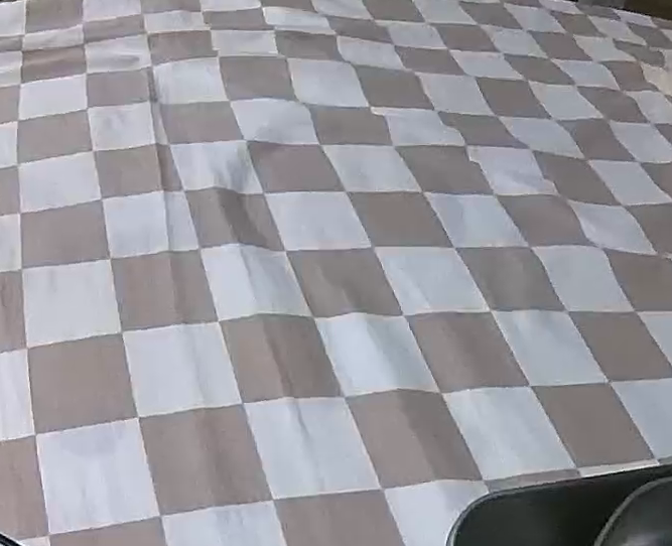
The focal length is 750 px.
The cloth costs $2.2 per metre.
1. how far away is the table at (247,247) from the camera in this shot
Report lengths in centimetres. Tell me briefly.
Looks like 33.1 centimetres.
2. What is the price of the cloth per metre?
$2.2 per metre
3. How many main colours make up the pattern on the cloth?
Two
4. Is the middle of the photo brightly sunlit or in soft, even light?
Soft, even light
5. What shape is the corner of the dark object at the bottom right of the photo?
The corner is rounded.
